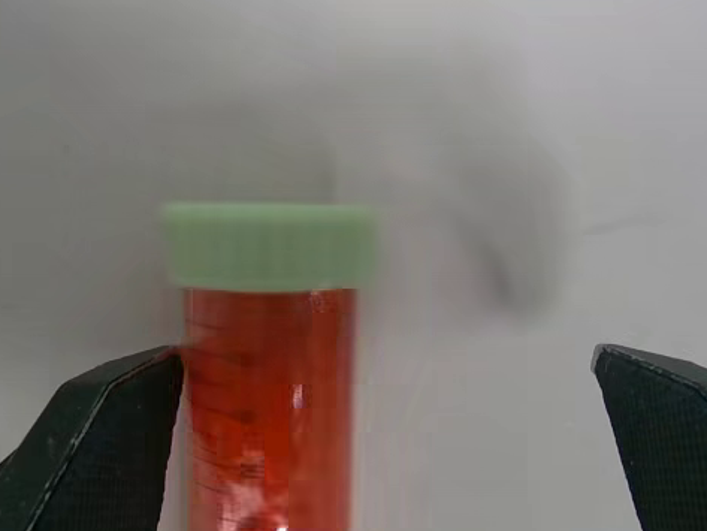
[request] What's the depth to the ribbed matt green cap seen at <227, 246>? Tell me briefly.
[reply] It's about 3.5 inches away.
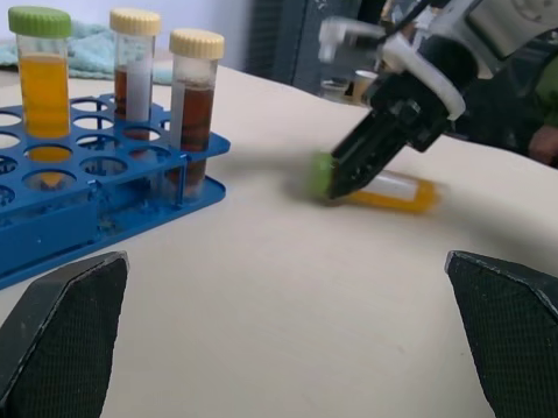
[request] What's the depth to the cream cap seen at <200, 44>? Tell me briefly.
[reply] It's about 10.9 inches away.
